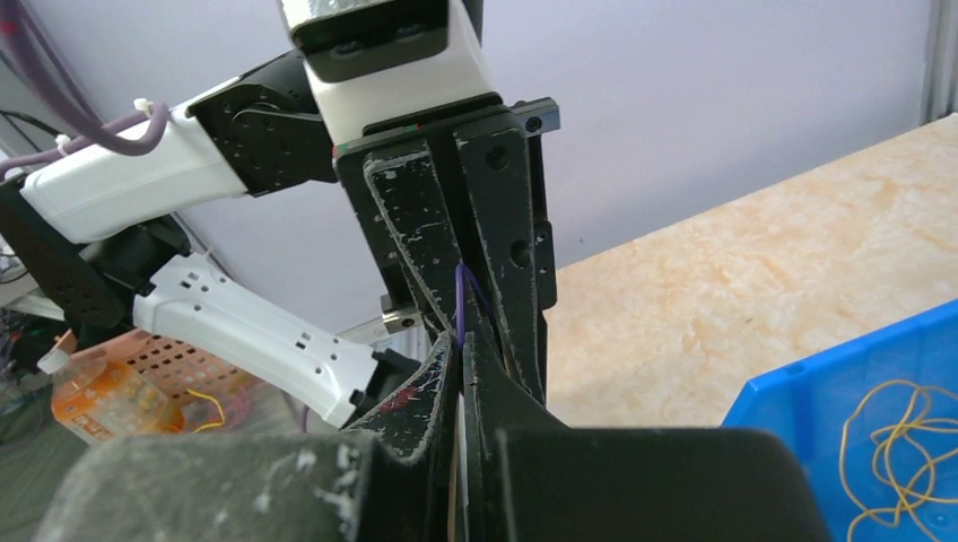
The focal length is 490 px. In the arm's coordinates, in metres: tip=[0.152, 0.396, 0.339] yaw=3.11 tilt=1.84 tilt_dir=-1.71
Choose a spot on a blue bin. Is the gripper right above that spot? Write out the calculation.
Blue bin: at (797, 401)
Going straight down, the gripper lands: below the image
Error right in the image ≈ 0.155 m
Error up in the image ≈ 0.121 m
Image right, in the arm's axes = (cos(yaw), sin(yaw)) = (cos(3.11), sin(3.11)) = (-1.000, 0.032)
Image up, in the arm's axes = (-sin(yaw), cos(yaw)) = (-0.032, -1.000)
Move = error right * image right + error up * image up = 0.155 * (-1.000, 0.032) + 0.121 * (-0.032, -1.000) = (-0.159, -0.116) m
New position = tip + move = (0.152, 0.396) + (-0.159, -0.116) = (-0.007, 0.280) m
Distance to move = sqrt((-0.159)^2 + (-0.116)^2) = 0.197 m
Lined up (within 0.02 m)? 0.197 >= 0.02, so no
